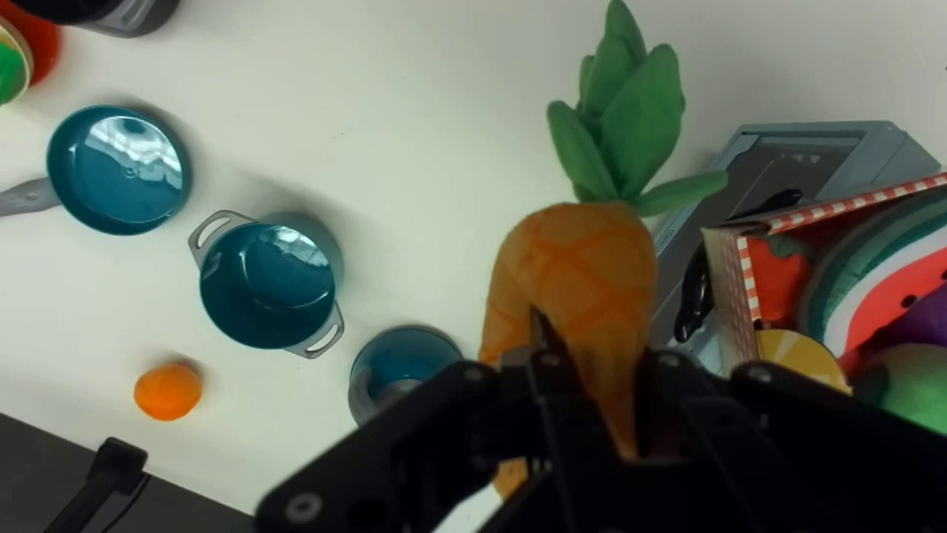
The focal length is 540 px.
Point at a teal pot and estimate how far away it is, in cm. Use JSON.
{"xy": [268, 260], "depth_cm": 53.1}
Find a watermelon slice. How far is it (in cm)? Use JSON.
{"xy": [879, 271], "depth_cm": 28.1}
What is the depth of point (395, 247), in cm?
54.6
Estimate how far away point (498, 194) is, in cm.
54.3
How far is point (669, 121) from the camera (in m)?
0.186
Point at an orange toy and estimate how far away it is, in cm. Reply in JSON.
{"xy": [169, 383], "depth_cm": 52.9}
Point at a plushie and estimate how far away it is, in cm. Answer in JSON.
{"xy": [577, 261], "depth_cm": 14.9}
